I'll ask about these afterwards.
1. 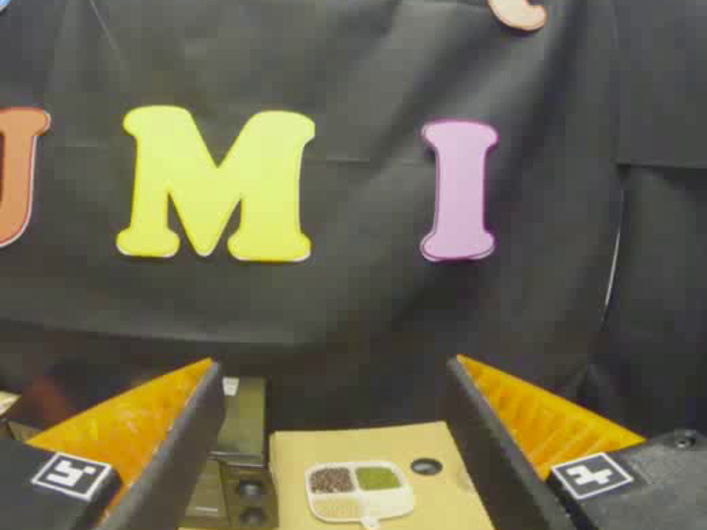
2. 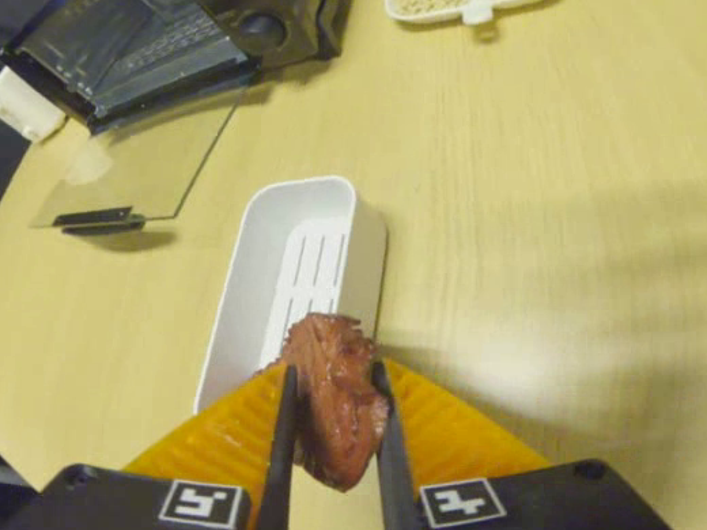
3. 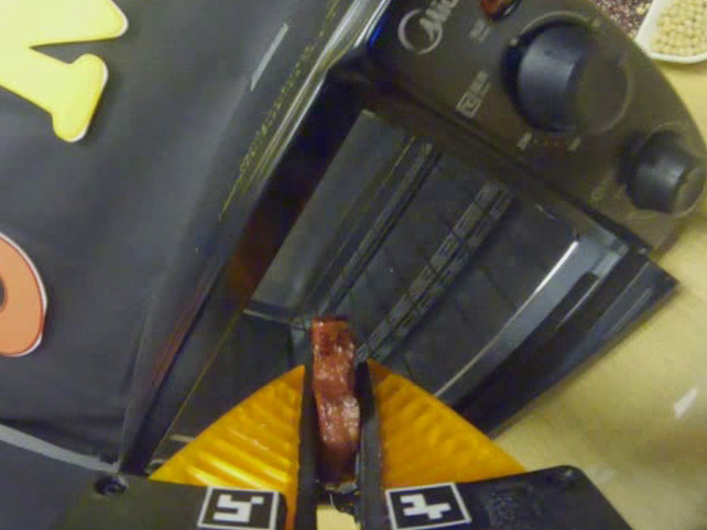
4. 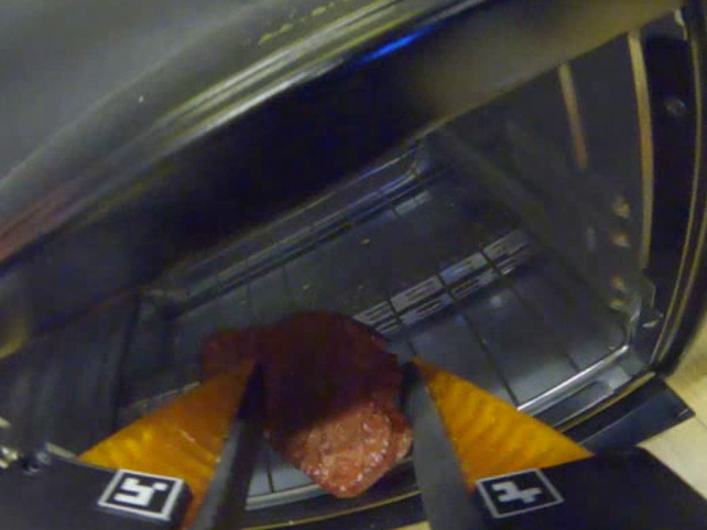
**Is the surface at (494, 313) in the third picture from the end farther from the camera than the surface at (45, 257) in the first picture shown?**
no

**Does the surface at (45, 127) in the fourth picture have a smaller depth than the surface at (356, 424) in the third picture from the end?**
no

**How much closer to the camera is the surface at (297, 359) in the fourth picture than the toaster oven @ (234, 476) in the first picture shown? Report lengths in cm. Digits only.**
27.0

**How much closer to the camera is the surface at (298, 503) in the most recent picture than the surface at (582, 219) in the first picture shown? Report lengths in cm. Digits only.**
75.6

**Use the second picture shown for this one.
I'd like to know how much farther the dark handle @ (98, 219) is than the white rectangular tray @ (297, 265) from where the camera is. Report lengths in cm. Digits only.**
6.2

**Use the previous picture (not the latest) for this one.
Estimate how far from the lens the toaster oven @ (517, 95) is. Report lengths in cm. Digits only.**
11.1

